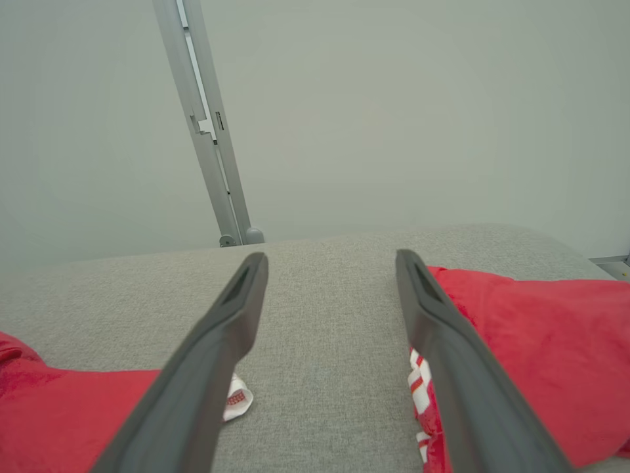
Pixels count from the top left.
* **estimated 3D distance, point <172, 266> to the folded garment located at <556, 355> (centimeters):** 40
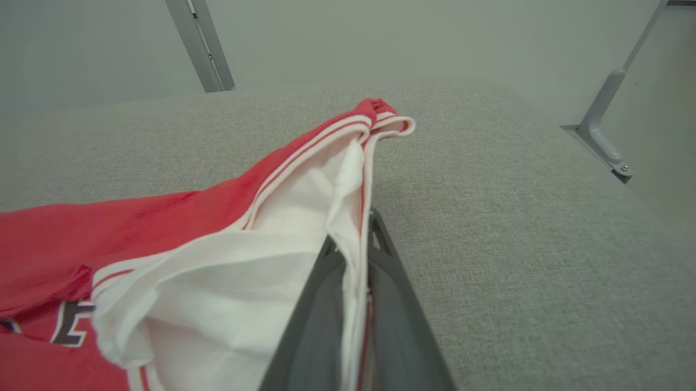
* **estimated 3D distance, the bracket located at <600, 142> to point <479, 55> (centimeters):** 42
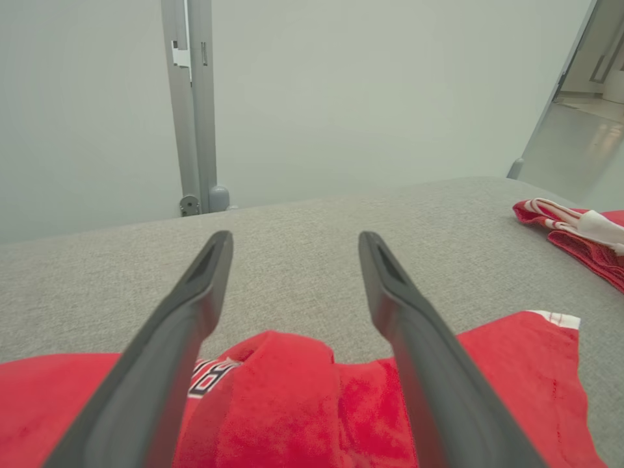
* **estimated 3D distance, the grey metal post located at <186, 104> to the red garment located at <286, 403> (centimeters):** 53
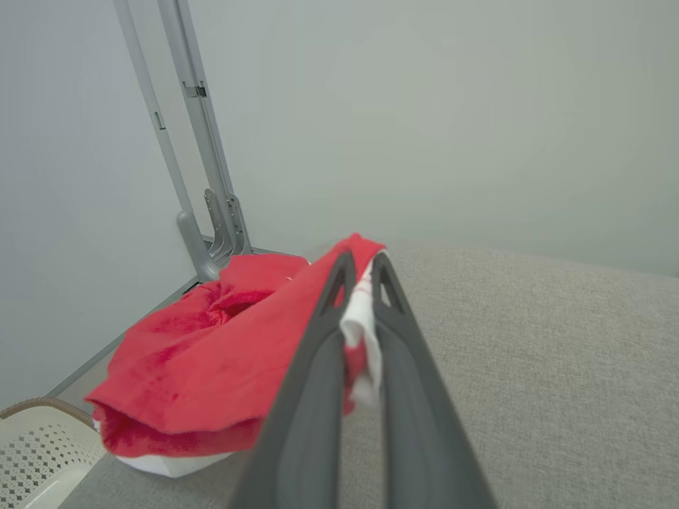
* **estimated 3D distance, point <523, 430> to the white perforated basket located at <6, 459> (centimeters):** 69
